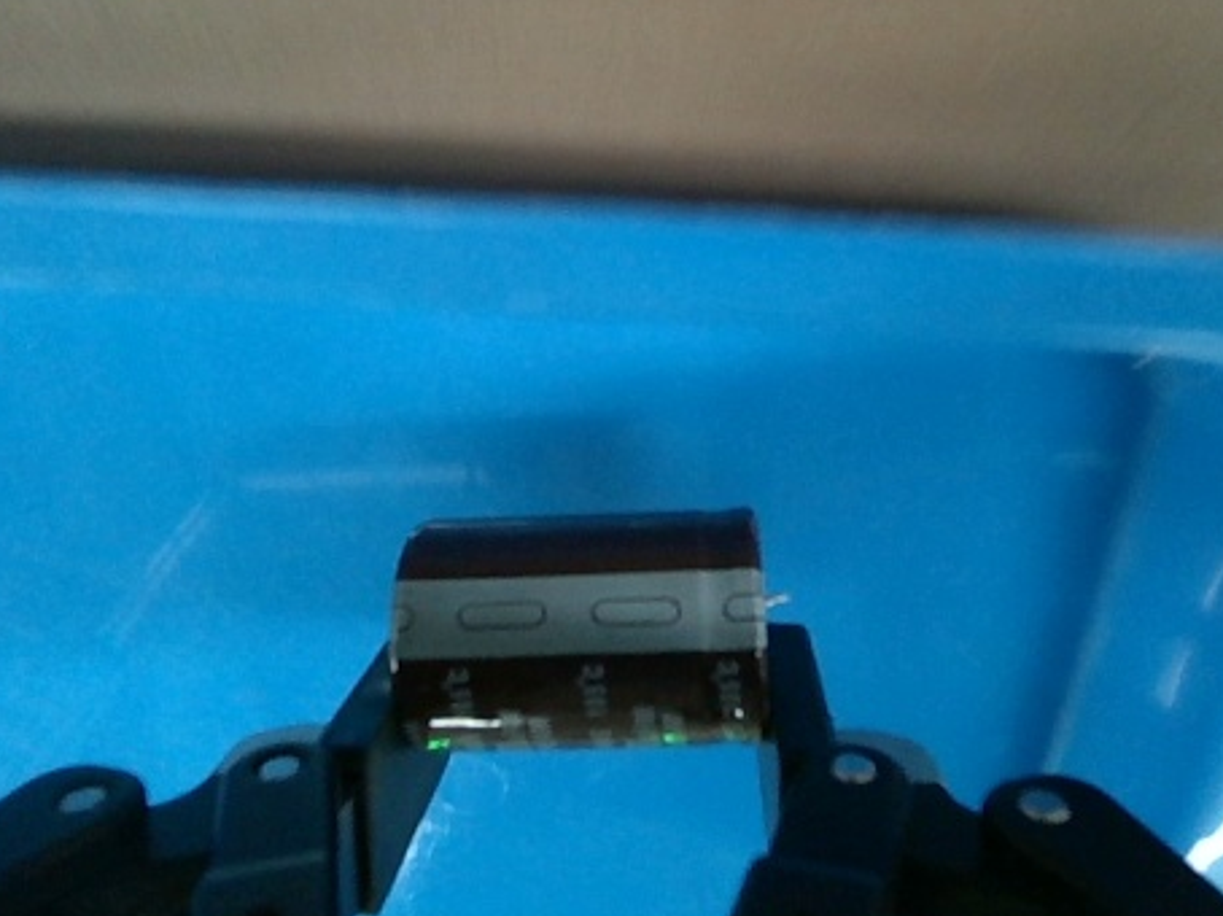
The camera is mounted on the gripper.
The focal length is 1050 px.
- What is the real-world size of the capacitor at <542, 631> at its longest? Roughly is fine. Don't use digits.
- five centimetres
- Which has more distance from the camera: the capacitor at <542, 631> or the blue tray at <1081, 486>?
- the blue tray
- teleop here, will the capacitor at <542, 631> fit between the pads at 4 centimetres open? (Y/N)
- Y
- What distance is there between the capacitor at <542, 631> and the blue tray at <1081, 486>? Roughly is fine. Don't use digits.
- ten centimetres
